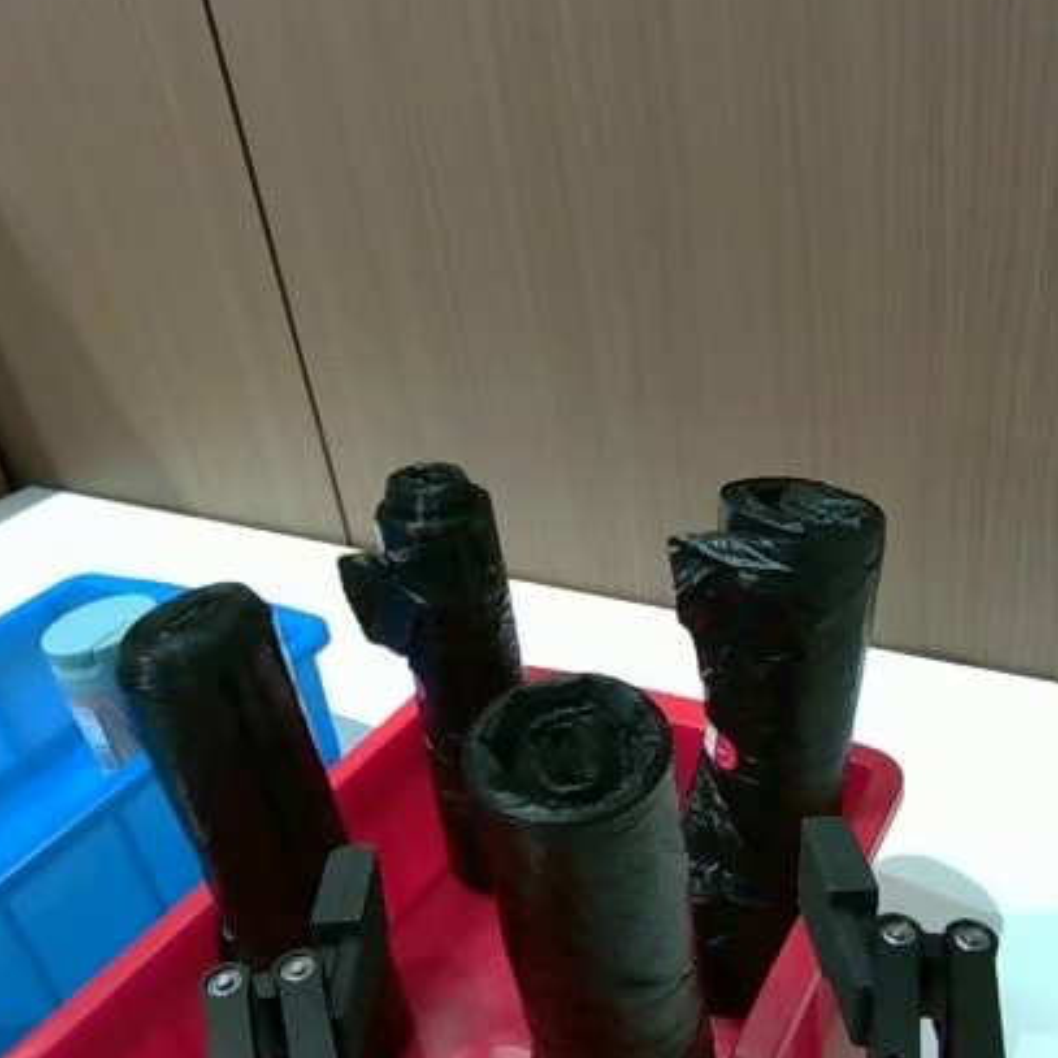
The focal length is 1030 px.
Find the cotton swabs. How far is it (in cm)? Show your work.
Location: (87, 671)
Opposite edges: (87, 743), (102, 598)
Size in the image = sqrt((102 - 87)**2 + (743 - 598)**2) = 146 px
Real size ~ 6.4 cm
Distance from the camera = focal length * real size / size in the image = 1030 * 6.4 / 146 = 45.2 cm
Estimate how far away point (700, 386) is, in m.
0.49
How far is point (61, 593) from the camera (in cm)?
51.6
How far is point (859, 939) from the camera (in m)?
0.14
